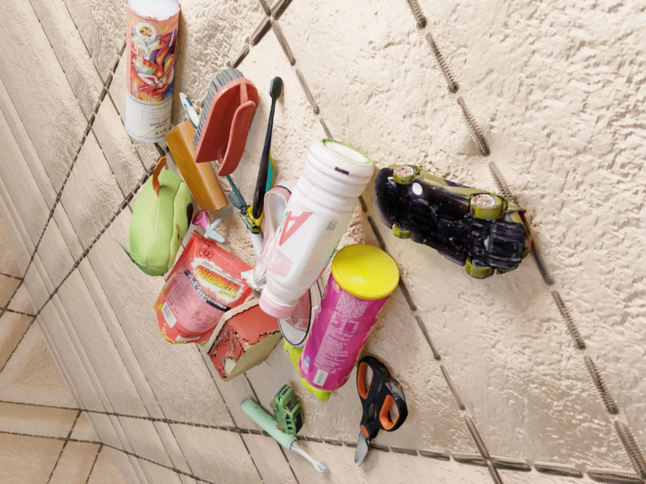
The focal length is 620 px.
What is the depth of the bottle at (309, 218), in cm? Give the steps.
Edge pixels: (349, 145), (268, 314)
Physical span ≈ 19.7 cm
Apparent span = √((349 - 268)² + (314 - 145)²) = 187 px
Depth = focal length × physical span / apparent span = 620 × 19.7 / 187 = 65.3 cm
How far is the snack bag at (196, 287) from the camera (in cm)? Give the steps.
Edge pixels: (228, 249), (172, 343)
Physical span ≈ 16.7 cm
Apparent span = √((228 - 172)² + (343 - 249)²) = 109 px
Depth = focal length × physical span / apparent span = 620 × 16.7 / 109 = 95.0 cm
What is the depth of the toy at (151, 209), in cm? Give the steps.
Edge pixels: (180, 176), (137, 266)
Physical span ≈ 15.4 cm
Apparent span = √((180 - 137)² + (266 - 176)²) = 100 px
Depth = focal length × physical span / apparent span = 620 × 15.4 / 100 = 95.5 cm
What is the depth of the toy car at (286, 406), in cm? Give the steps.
Edge pixels: (280, 387), (294, 435)
Physical span ≈ 7.9 cm
Apparent span = √((294 - 280)² + (435 - 387)²) = 50 px
Depth = focal length × physical span / apparent span = 620 × 7.9 / 50 = 98.0 cm
